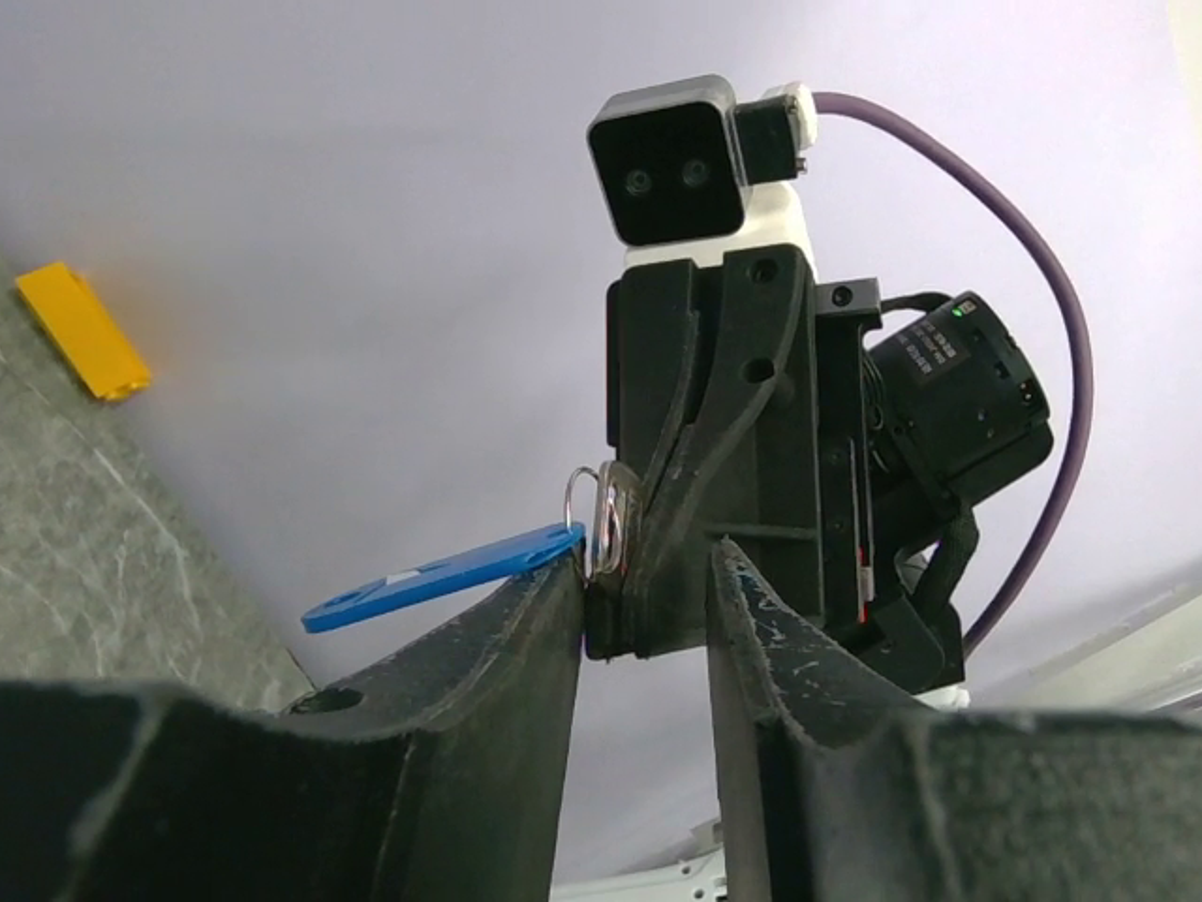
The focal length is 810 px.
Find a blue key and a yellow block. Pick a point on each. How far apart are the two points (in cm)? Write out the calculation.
Blue key: at (506, 559), depth ≈ 12.8 cm
Yellow block: at (62, 301), depth ≈ 59.2 cm
Offset across the image ≈ 44.6 cm
Depth offset = 59.2 − 12.8 = 46.4 cm
Total distance = √(offset across the image² + depth offset²) = √(44.6² + 46.4²) = 64.4 cm
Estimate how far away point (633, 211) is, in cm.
24.9
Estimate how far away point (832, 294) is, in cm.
22.8
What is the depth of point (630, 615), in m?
0.142
